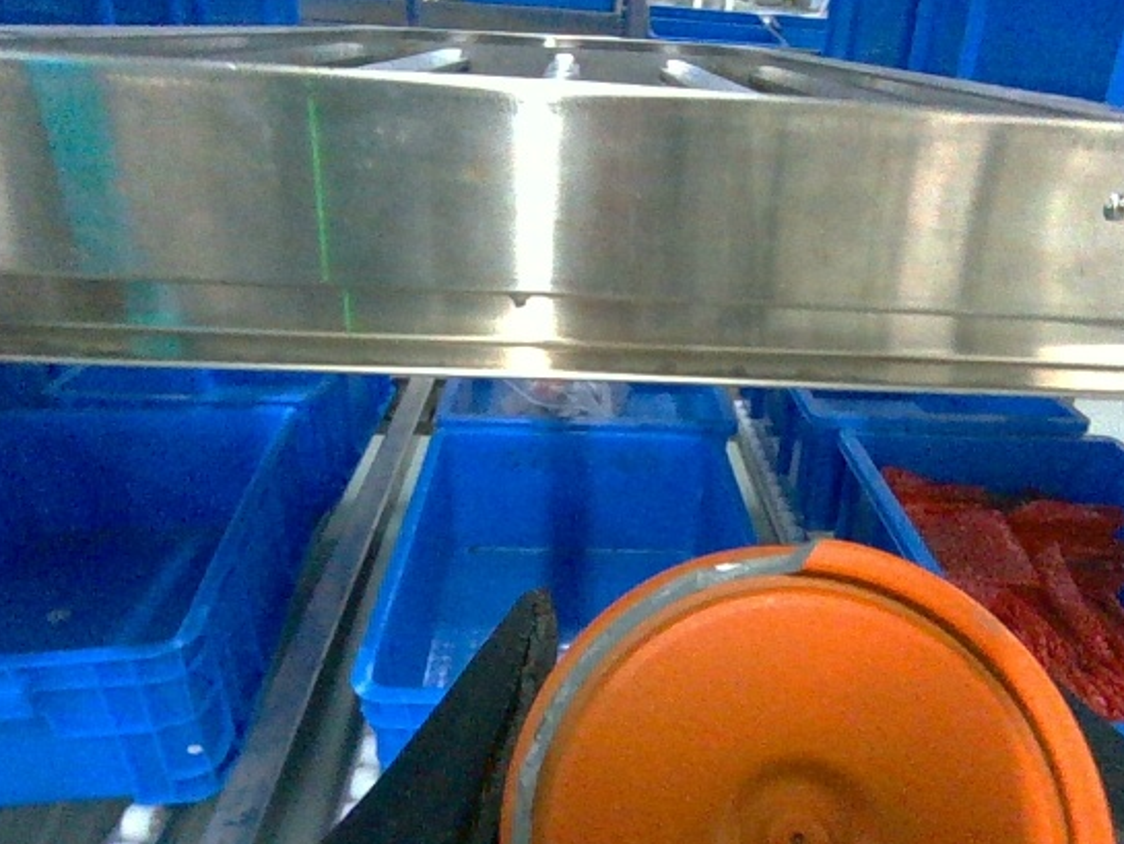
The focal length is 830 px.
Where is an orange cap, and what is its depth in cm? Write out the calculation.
Location: (805, 758)
Edges: (514, 747), (1087, 747)
Apparent size = 1087 - 514 = 573 px
True size ≈ 4.4 cm
Depth = focal length * true size / apparent size = 830 * 4.4 / 573 = 6.4 cm
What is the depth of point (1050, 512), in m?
0.931
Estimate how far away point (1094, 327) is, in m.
0.321
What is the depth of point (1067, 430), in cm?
101.3
